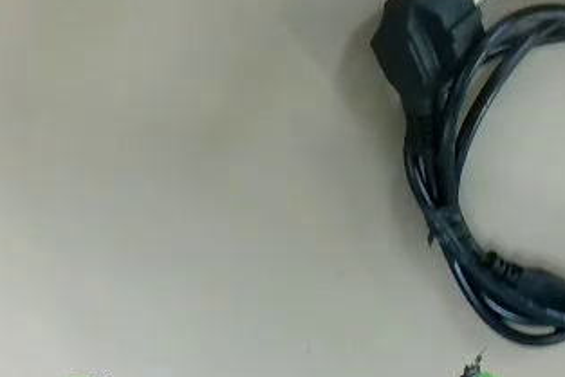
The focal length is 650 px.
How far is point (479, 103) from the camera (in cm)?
25.8
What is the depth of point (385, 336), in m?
0.287
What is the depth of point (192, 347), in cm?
27.3
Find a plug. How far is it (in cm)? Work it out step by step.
Position in the image: (428, 24)
Edges: (382, 10), (460, 59)
Apparent size = sqrt((460 - 382)^2 + (59 - 10)^2) = 92 px
Actual size: about 3.4 cm
Depth = focal length * actual size / apparent size = 650 * 3.4 / 92 = 24.0 cm
